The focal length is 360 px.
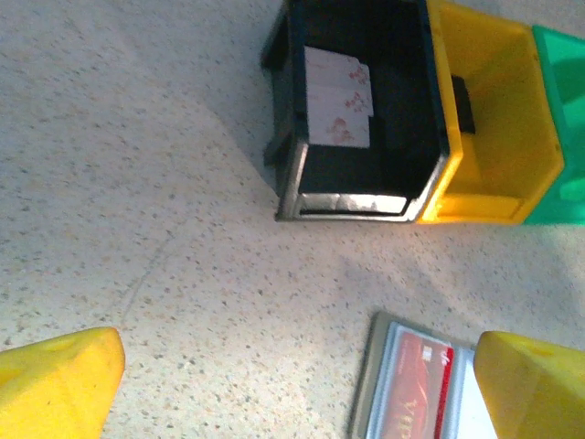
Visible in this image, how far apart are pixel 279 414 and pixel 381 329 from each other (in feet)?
0.337

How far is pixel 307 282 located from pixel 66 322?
16.7cm

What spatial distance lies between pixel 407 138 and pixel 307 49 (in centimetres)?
12.3

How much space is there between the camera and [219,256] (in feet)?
0.869

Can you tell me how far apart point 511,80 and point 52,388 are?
40.2cm

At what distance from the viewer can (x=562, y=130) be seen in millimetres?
302

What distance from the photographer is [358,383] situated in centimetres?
27.8

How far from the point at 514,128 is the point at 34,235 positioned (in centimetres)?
40.0

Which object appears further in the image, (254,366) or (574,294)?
(574,294)

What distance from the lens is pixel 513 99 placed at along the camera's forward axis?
331 millimetres

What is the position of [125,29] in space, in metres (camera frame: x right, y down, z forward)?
(-0.132, -0.150, 0.279)

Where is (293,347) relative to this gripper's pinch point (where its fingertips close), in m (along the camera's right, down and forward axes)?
(0.000, 0.062, 0.175)

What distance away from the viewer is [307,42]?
319 millimetres

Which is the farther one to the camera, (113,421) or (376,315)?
(376,315)

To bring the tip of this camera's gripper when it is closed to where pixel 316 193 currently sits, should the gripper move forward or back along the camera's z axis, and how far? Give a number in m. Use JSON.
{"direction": "forward", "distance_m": 0.160}

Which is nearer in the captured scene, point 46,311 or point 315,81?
point 46,311

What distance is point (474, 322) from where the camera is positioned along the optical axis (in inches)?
12.91

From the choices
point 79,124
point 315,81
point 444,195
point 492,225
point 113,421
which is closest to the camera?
point 113,421

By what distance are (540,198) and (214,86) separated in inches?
11.72

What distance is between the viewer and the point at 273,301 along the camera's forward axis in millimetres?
271

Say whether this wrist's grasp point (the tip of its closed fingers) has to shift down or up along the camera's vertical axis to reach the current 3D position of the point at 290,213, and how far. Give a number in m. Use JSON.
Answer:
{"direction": "up", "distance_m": 0.038}

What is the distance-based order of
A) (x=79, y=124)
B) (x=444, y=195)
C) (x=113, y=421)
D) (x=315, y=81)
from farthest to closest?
(x=315, y=81)
(x=444, y=195)
(x=79, y=124)
(x=113, y=421)

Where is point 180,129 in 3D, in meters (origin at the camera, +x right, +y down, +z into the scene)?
(-0.087, -0.070, 0.276)

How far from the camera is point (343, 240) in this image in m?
0.301

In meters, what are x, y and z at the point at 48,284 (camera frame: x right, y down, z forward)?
(-0.156, 0.042, 0.225)

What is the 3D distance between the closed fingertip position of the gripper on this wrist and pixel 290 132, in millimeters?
160

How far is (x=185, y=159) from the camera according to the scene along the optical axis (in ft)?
0.893
